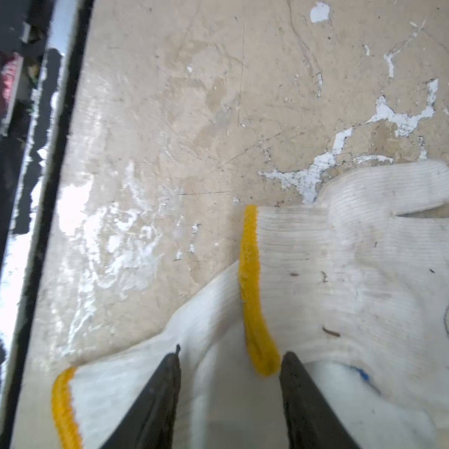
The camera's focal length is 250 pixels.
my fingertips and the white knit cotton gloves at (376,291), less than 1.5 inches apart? no
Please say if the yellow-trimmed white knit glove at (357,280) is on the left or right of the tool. right
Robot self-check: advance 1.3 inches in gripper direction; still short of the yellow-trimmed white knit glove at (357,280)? yes
